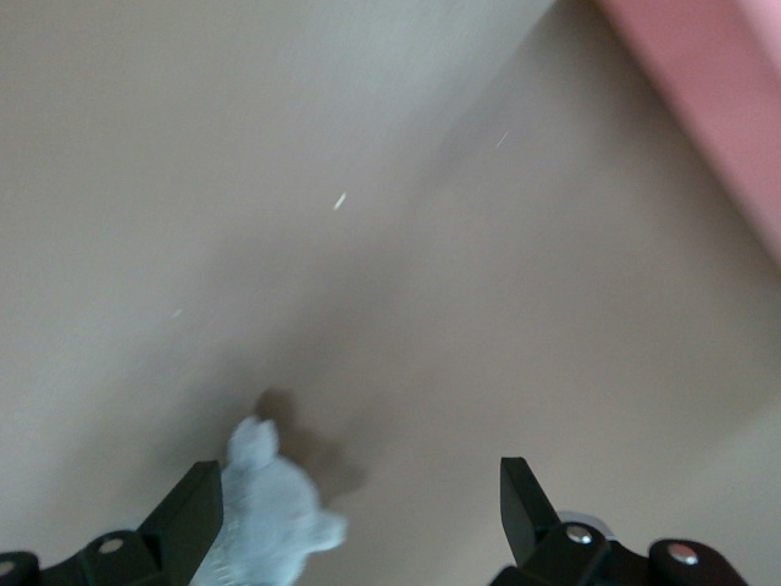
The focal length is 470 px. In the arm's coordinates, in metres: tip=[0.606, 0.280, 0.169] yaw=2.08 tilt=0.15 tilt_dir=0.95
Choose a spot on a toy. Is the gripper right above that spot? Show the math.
Toy: at (275, 524)
Going straight down, the gripper lands at: (359, 320)
Offset right in the picture: about -0.061 m
Offset up in the picture: about -0.131 m
Picture right, in the arm's axes = (cos(yaw), sin(yaw)) = (cos(2.08), sin(2.08)) = (-0.487, 0.873)
Picture up, in the arm's axes = (-sin(yaw), cos(yaw)) = (-0.873, -0.487)
Move = offset right * picture right + offset up * picture up = -0.061 * (-0.487, 0.873) + (-0.131) * (-0.873, -0.487) = (0.144, 0.011) m
Target = tip + move = (0.606, 0.280) + (0.144, 0.011) = (0.750, 0.291) m
Distance to move = sqrt(0.144^2 + 0.011^2) = 0.144 m
Lined up (within 0.02 m)? 0.144 >= 0.02, so no
